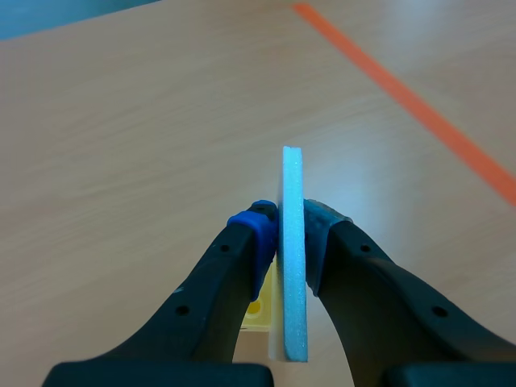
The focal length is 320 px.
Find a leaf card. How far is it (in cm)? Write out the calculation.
Pixel: (293, 189)
Endpoints: (288, 147), (288, 361)
Size in the image = 361 − 147 = 214 px
Physical size ≈ 7.0 cm
Distance from the camera = focal length × physical size / size in the image = 320 × 7.0 / 214 = 10.5 cm
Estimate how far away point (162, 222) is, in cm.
20.8
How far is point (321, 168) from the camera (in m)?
0.23
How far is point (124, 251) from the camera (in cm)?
19.7
